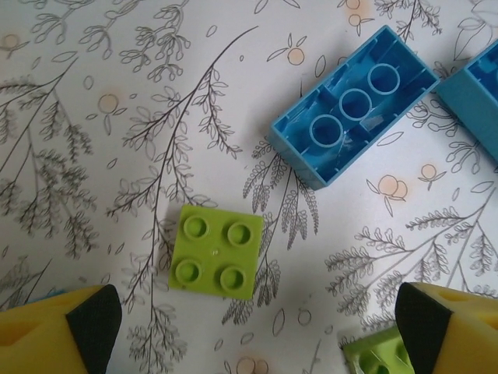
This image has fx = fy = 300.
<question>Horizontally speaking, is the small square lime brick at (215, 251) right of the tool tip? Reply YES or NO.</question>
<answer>NO</answer>
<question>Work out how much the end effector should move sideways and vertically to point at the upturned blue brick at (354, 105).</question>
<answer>You'd go 4 centimetres to the right and 5 centimetres up.</answer>
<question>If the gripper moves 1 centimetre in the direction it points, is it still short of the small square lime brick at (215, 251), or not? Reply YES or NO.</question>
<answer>YES</answer>
